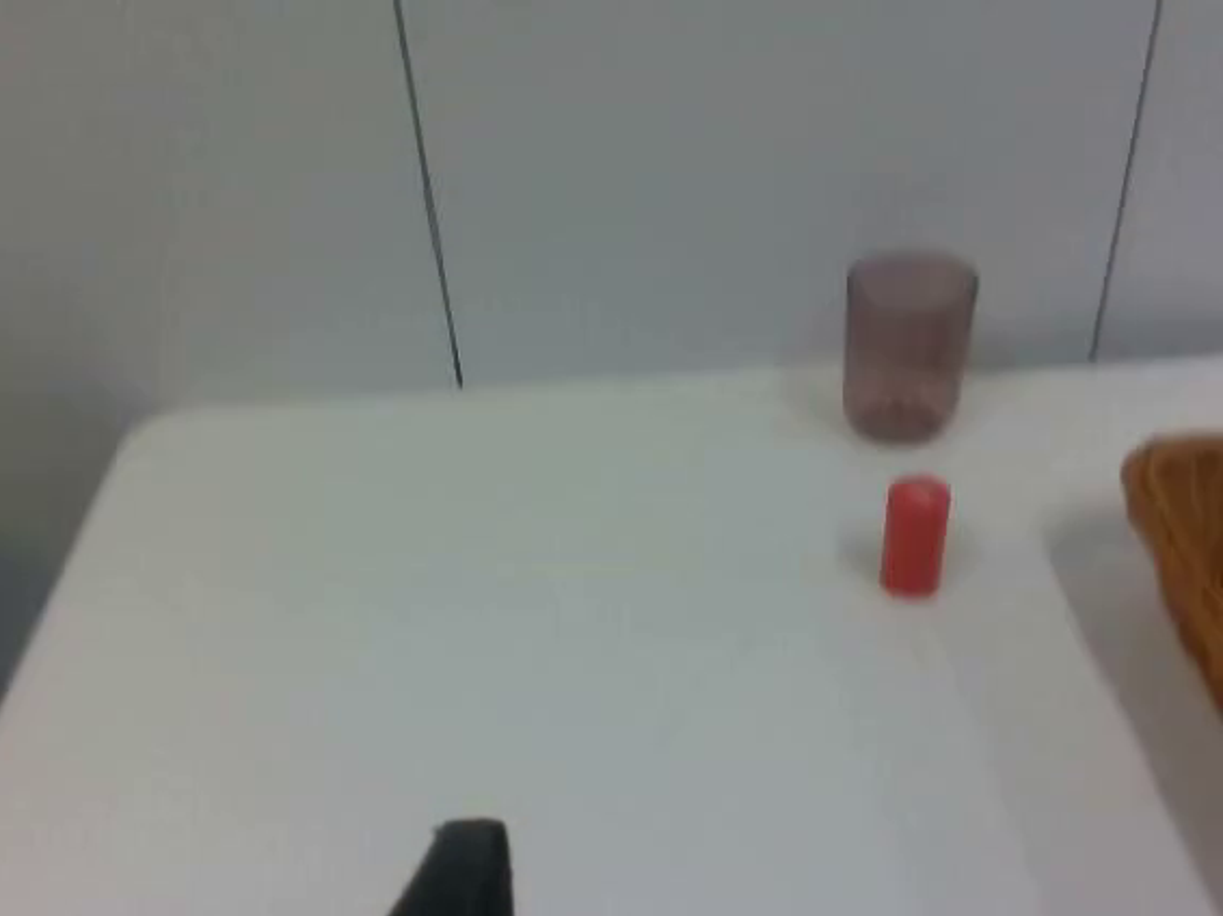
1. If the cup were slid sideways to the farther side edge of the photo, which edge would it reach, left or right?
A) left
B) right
A) left
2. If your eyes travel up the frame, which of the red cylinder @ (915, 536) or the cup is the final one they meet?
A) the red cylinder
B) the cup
B) the cup
